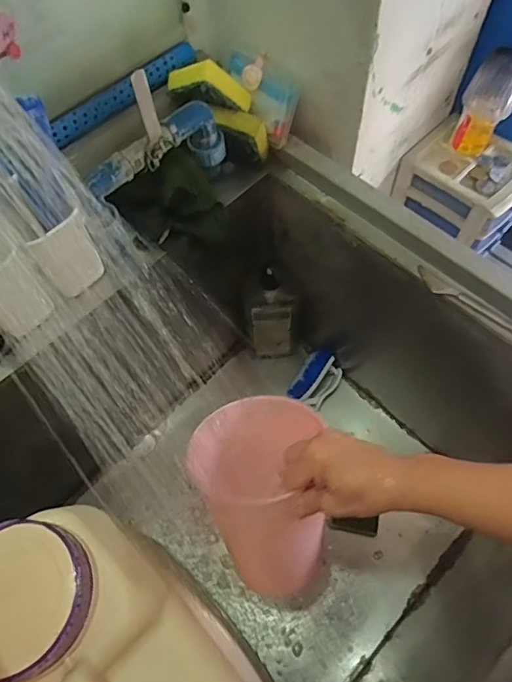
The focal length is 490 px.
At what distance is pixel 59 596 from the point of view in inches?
15.55

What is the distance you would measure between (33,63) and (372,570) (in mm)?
839

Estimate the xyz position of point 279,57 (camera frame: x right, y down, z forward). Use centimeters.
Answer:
(2.8, -33.5, 57.9)

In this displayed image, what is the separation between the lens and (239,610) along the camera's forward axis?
2.497ft

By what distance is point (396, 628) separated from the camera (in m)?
0.76

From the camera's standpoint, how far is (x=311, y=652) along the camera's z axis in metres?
0.74

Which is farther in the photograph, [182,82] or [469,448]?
[469,448]

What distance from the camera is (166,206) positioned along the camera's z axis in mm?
566

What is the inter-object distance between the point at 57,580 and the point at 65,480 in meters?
0.40

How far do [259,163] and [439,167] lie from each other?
0.31m

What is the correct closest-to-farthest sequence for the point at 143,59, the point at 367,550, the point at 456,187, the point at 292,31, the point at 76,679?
1. the point at 76,679
2. the point at 292,31
3. the point at 143,59
4. the point at 456,187
5. the point at 367,550

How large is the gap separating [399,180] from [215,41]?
0.34 m

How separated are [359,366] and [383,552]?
318 millimetres

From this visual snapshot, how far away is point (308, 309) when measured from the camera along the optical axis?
84.9 centimetres

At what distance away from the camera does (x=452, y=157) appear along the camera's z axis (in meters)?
0.75

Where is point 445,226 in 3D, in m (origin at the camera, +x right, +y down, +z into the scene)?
(0.299, -0.180, 0.772)

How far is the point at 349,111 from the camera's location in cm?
56.6

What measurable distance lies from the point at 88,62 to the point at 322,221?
13.00 inches

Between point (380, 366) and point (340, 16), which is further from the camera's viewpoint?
point (380, 366)

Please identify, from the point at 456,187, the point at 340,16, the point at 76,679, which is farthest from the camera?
the point at 456,187

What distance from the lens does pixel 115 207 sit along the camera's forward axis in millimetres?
550

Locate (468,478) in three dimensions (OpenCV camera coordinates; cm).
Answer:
(16.0, 10.4, 36.9)

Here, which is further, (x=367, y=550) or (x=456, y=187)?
(x=367, y=550)
